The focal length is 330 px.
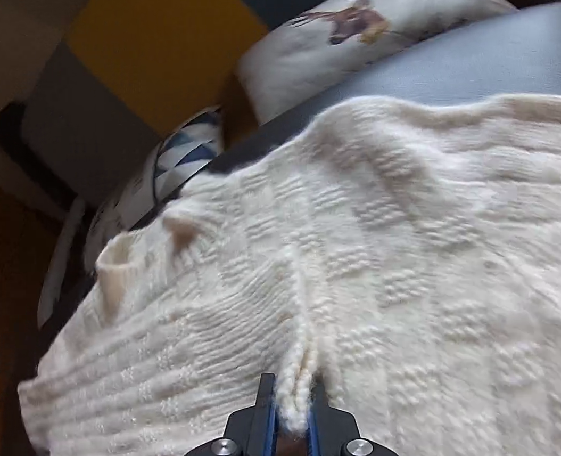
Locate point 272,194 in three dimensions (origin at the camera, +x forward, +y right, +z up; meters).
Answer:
(0.205, -0.005, 0.021)

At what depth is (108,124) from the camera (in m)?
0.792

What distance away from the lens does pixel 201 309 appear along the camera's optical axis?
18.5 centimetres

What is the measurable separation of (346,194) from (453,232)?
0.204 feet

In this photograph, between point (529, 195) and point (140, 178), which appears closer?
point (529, 195)

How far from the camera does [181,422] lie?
0.482 feet

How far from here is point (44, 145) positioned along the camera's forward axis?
0.838 m

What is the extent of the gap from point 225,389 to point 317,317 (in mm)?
56

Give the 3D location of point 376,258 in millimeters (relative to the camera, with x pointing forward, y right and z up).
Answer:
(143, 43, -13)

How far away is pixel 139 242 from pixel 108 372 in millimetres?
109

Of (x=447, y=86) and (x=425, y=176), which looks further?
(x=447, y=86)

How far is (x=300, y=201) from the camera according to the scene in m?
0.189

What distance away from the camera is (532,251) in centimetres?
10.2

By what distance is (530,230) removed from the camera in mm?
107

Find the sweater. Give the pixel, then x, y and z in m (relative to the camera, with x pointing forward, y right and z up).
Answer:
(425, 269), at (0.126, 0.060, -0.016)

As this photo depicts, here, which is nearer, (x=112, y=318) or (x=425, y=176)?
(x=425, y=176)

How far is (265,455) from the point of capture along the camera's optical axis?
0.074 meters

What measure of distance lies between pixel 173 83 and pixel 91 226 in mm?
503
